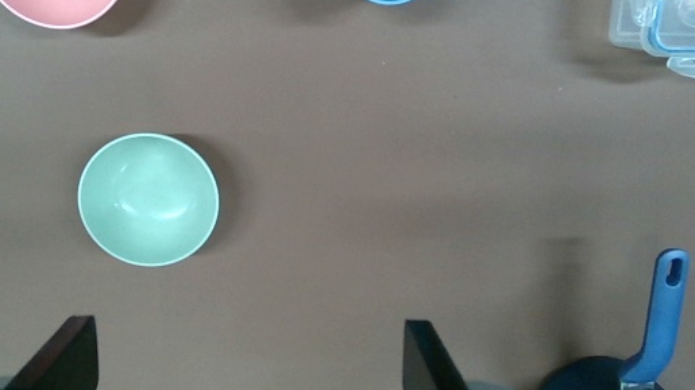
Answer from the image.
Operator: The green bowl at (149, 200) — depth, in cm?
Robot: 55.2 cm
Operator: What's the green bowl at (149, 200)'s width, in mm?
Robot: 135 mm
